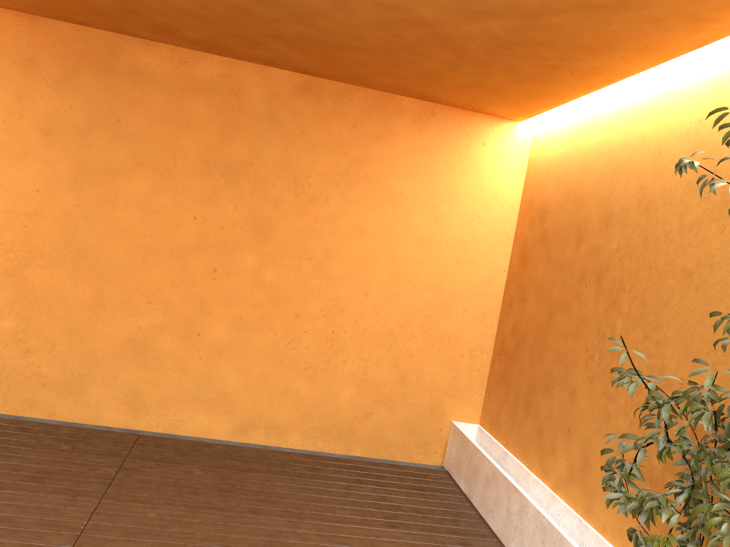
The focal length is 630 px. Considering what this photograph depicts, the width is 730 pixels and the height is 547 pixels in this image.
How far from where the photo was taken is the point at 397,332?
208 inches

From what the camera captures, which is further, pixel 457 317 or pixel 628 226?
pixel 457 317

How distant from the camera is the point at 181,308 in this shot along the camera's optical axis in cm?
500

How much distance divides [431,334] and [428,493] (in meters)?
1.28

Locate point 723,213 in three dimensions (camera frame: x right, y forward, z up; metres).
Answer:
(1.68, 2.97, 0.28)

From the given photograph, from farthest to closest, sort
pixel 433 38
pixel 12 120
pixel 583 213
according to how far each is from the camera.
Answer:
pixel 12 120, pixel 583 213, pixel 433 38

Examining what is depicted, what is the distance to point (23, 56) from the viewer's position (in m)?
4.69

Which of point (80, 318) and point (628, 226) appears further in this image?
point (80, 318)

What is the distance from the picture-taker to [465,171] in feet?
17.3

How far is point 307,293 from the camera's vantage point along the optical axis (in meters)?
5.14

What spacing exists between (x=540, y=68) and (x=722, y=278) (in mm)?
1699

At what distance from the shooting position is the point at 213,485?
4183 mm

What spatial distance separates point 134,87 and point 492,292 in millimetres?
3299

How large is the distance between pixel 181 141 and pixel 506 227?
2.74 meters

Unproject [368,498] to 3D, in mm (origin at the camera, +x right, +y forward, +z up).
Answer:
(23, 4420, -1572)

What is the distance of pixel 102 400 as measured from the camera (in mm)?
4949

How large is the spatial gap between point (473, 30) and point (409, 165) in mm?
1825

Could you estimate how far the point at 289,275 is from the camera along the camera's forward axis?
5.11 metres

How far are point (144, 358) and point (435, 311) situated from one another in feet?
7.79

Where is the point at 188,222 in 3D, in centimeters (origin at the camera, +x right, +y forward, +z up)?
(-138, 496, 40)

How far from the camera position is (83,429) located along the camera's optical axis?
15.7ft

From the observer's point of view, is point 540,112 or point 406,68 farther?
point 540,112

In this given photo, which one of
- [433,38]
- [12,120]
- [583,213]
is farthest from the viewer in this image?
[12,120]
